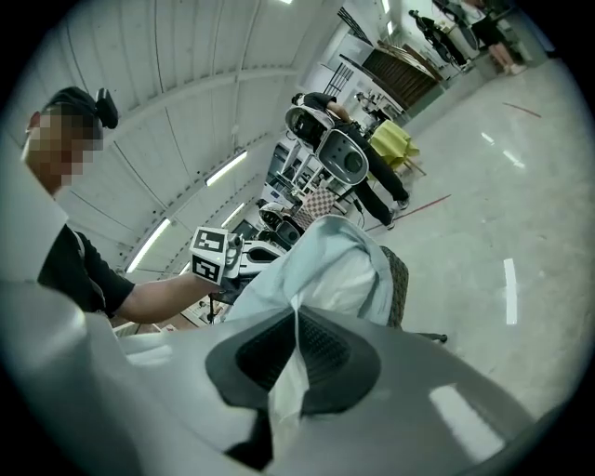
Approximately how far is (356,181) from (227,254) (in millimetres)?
1128

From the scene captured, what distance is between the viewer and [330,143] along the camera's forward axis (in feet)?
3.461

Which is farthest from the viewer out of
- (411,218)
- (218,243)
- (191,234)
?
(191,234)

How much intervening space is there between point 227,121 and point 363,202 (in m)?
2.857

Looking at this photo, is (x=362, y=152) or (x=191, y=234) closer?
(x=362, y=152)

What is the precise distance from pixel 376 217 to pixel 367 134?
0.924 metres

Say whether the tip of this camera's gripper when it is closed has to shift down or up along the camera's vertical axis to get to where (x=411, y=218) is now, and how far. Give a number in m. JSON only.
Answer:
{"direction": "up", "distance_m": 0.246}

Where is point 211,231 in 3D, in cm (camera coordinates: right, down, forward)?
(-16.8, -1.3, 25.2)

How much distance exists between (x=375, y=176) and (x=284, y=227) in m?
1.621

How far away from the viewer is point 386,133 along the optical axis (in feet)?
3.497

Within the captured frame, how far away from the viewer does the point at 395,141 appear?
3.486ft

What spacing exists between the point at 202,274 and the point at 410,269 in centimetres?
115.8

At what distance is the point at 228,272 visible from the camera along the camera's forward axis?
23.6cm

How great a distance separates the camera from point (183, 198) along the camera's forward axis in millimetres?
2423

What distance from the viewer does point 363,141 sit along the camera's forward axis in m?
0.993

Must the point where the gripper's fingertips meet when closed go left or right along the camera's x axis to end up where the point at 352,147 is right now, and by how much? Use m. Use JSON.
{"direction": "right", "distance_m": 0.458}

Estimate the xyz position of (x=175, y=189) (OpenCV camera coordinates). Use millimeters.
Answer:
(-2366, -965, 2143)

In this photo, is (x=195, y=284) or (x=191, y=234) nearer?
(x=195, y=284)

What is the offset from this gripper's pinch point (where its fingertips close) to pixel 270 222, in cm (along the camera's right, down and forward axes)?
(-47.3, -34.0, 237.6)

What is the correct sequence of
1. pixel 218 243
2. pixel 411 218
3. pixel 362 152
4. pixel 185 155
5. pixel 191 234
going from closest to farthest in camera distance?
pixel 218 243 → pixel 362 152 → pixel 411 218 → pixel 185 155 → pixel 191 234

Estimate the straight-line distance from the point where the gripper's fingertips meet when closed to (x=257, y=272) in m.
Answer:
0.163

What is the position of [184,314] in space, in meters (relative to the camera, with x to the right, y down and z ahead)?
(-3.690, 2.506, 3.545)

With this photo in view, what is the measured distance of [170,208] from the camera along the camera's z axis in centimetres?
228.2

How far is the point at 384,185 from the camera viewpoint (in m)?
1.174

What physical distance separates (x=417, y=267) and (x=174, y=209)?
376.5 cm

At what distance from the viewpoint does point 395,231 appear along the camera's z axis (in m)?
1.196

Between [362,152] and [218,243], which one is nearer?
[218,243]
